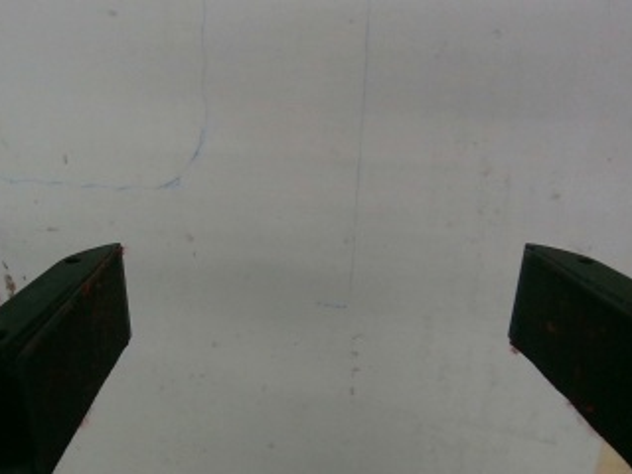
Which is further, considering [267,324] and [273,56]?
[267,324]

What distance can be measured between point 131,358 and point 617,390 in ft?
0.72

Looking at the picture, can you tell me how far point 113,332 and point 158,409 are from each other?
6.88 inches

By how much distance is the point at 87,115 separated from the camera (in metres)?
0.20

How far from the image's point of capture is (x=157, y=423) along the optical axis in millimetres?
238

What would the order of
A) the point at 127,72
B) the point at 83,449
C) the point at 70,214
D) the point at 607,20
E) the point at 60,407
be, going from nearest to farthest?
the point at 60,407, the point at 607,20, the point at 127,72, the point at 70,214, the point at 83,449

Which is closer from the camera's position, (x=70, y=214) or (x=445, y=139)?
(x=445, y=139)

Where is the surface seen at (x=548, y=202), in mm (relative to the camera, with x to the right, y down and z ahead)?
(96, -14, 187)

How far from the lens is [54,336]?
64 mm

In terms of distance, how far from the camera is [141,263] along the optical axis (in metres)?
0.21

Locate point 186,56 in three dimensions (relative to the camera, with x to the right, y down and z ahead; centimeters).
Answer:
(-5.8, -8.1, 18.7)

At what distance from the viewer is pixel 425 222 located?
194mm

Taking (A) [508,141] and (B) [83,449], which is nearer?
(A) [508,141]

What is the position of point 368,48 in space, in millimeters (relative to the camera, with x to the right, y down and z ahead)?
(21, -78, 179)

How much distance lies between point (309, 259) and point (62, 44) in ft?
0.51

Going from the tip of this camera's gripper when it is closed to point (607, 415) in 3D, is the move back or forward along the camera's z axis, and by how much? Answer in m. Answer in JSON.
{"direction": "back", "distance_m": 0.037}

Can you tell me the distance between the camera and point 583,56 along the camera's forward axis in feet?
0.57

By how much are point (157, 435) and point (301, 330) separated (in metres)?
0.11

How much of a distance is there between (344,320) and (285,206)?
6.2 cm

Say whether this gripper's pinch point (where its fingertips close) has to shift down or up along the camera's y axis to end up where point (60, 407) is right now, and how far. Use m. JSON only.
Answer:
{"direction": "down", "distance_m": 0.021}

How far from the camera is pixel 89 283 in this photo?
2.99 inches

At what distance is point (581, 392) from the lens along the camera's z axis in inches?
3.18

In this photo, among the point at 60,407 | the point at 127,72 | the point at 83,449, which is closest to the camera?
the point at 60,407

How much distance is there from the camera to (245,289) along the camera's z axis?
0.693 feet

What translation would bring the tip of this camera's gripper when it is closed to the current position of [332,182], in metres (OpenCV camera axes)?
(0.008, -0.031, 0.081)

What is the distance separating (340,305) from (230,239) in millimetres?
62

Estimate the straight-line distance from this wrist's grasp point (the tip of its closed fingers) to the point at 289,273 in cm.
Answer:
9.5
